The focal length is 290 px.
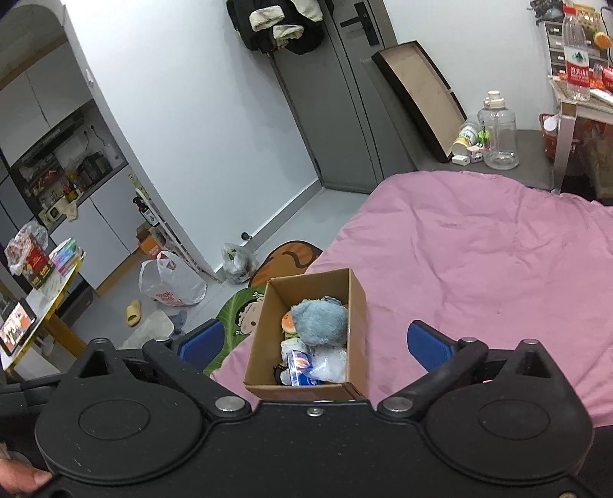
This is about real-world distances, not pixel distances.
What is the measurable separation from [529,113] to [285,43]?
1.078m

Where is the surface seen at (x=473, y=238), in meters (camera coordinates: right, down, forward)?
(0.316, -0.028, 0.510)

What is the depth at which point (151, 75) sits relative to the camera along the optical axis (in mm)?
945

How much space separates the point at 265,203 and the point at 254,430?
1.631 m

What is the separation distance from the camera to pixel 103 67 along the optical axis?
767 millimetres

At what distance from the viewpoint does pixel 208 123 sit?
4.084 ft

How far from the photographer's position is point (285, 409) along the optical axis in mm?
55

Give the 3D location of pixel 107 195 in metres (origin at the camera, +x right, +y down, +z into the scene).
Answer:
(-1.700, -0.465, 1.856)

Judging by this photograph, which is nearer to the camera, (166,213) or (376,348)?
(376,348)

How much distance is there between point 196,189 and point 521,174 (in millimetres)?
1345

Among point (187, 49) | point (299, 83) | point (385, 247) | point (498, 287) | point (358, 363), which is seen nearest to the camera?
point (358, 363)

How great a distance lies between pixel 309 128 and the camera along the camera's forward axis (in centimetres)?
161.3

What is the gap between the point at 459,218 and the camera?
1.840ft

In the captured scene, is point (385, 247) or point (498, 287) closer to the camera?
point (498, 287)

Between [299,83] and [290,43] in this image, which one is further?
[299,83]

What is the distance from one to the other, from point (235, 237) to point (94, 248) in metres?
1.445

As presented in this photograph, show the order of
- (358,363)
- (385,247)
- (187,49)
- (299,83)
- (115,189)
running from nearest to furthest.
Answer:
(358,363) → (385,247) → (187,49) → (299,83) → (115,189)

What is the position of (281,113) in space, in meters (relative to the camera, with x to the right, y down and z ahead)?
(-0.202, -0.815, 1.529)

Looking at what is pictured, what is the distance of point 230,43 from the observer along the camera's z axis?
115.4cm

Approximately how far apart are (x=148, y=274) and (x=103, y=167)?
1.498 meters

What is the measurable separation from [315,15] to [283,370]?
1.273 meters

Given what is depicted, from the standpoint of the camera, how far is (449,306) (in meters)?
0.430

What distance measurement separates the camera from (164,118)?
1.072m
